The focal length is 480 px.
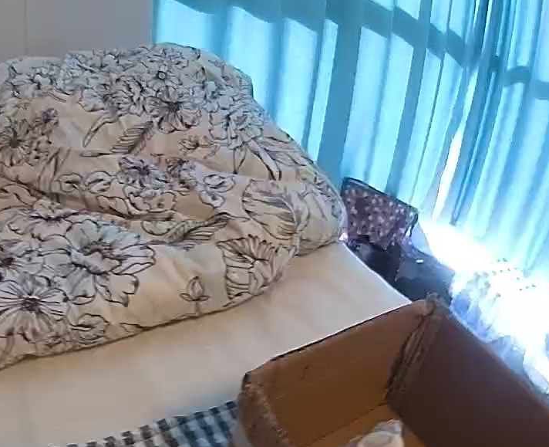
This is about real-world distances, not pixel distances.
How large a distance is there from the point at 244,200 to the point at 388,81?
1.513 m

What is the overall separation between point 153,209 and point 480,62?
1.998 m

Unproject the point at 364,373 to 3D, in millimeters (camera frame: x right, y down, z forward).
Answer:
(86, 130, 416)

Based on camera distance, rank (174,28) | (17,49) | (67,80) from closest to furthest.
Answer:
(67,80) < (17,49) < (174,28)

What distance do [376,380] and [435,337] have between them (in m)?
0.073

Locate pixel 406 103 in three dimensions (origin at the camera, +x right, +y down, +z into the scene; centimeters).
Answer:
(59.2, -53.1, 198.0)

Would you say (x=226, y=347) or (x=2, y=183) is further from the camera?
(x=2, y=183)

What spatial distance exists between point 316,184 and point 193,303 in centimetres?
28.1

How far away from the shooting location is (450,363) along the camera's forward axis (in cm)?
41.7

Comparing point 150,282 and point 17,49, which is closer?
point 150,282

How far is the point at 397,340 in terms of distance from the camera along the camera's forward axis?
1.392 feet

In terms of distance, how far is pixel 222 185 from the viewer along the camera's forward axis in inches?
25.12

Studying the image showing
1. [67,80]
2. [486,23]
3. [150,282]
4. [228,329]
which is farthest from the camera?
[486,23]

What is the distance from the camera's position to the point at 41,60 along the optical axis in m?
0.752

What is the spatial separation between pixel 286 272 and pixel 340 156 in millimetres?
1301

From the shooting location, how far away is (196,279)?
53.7 centimetres

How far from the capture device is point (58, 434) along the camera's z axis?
1.265 ft

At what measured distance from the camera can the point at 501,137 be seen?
209.1cm

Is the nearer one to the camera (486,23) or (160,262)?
(160,262)

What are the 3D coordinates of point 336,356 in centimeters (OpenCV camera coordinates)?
(5.2, 10.1, 36.5)

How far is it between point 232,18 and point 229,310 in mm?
1083

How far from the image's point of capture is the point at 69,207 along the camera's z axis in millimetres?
606

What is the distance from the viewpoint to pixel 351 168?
204.3 cm
